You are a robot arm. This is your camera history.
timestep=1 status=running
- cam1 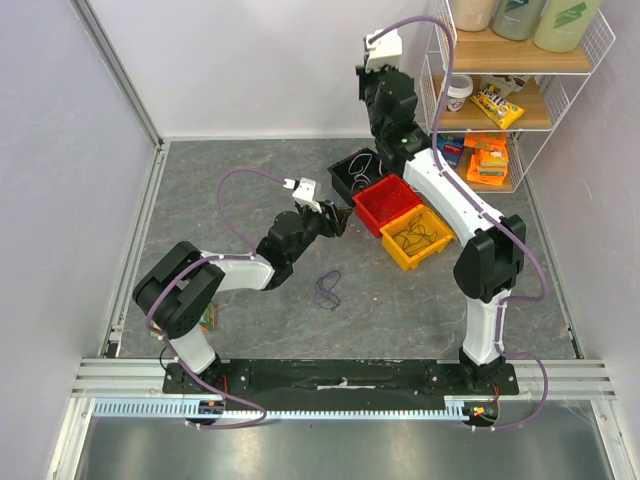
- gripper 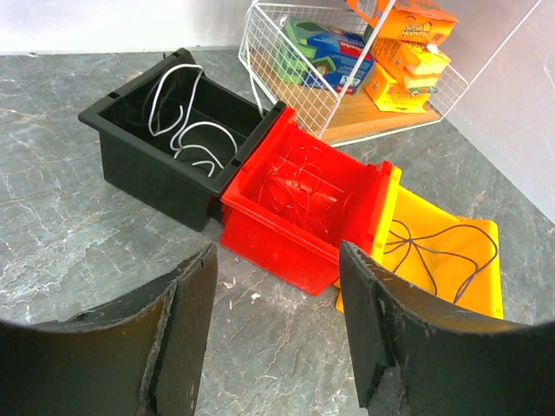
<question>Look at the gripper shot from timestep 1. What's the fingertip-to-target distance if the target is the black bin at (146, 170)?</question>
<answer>0.167 m</answer>
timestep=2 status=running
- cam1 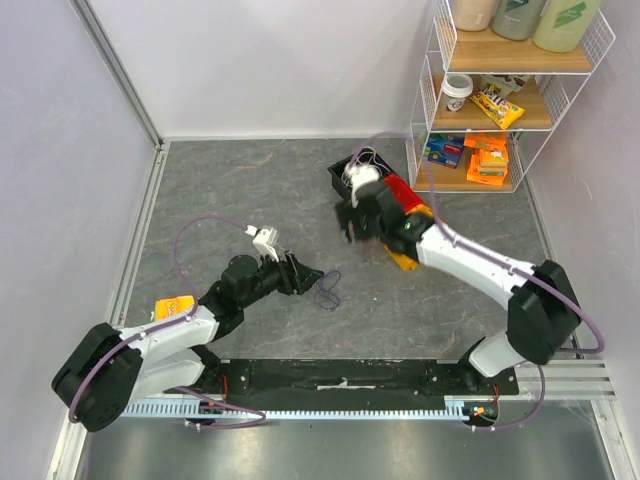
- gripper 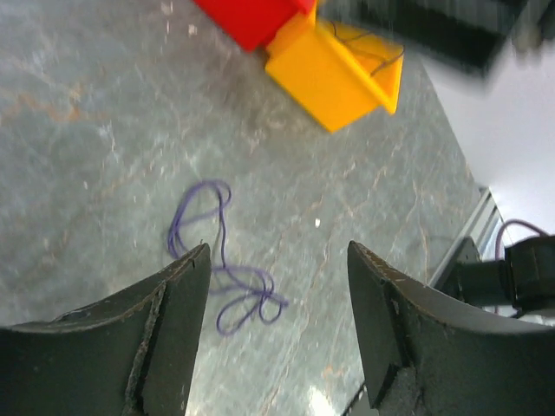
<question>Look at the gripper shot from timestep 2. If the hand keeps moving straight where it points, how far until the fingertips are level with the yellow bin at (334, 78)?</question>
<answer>0.215 m</answer>
